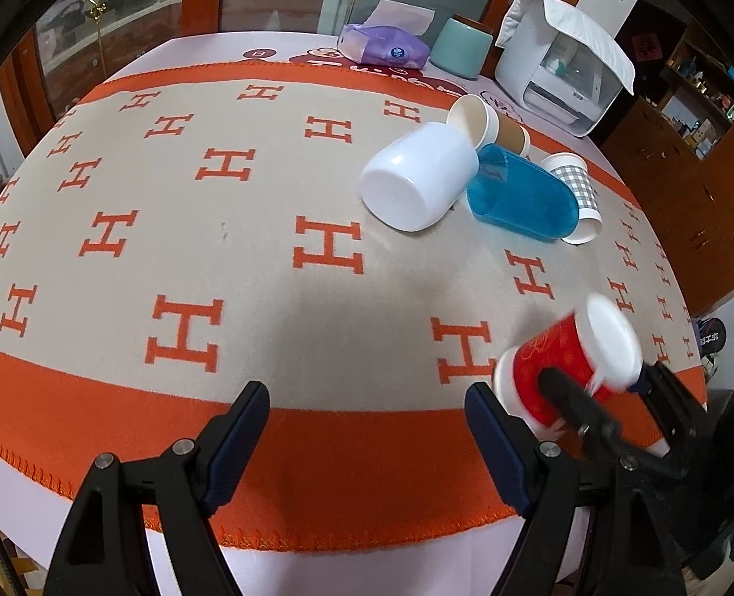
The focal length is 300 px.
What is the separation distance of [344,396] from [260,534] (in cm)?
9.0

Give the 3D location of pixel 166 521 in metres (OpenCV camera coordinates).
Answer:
(-0.044, 0.048, 0.042)

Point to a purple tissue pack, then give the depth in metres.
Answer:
(382, 47), 0.372 metres

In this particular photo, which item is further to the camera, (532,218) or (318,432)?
(532,218)

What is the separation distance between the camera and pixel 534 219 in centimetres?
23.6

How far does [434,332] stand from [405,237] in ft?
0.24

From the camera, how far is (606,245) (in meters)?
0.32

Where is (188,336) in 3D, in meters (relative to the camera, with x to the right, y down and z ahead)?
(-0.100, 0.021, 0.149)

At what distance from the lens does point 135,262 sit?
15.9 cm

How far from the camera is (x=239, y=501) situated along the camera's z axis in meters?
0.12

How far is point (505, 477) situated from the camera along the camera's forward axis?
0.233 feet

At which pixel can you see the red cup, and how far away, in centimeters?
[562,363], 13.2 centimeters

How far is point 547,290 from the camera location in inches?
9.29

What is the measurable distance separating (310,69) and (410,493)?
49.0cm

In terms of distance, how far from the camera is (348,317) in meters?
0.18

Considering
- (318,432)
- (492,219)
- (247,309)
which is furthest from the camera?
(492,219)

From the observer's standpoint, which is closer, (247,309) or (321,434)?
(321,434)

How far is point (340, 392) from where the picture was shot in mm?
157

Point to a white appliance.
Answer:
(567, 67)

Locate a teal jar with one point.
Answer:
(464,47)

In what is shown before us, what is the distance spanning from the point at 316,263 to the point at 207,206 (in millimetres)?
95
